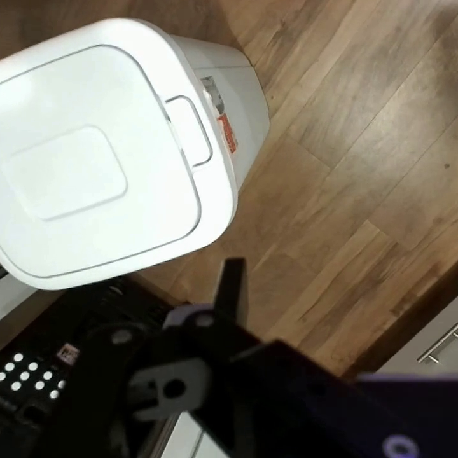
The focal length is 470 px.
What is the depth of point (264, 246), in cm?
126.9
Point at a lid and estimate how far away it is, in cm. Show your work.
Pixel: (58, 150)
Edges: (18, 54), (105, 263)
Apparent size = sqrt((105 - 18)^2 + (263 - 54)^2) = 226 px
True size ≈ 28.9 cm
Depth = focal length * true size / apparent size = 470 * 28.9 / 226 = 60.1 cm
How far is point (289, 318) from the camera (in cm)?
134.9
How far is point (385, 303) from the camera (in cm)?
129.5
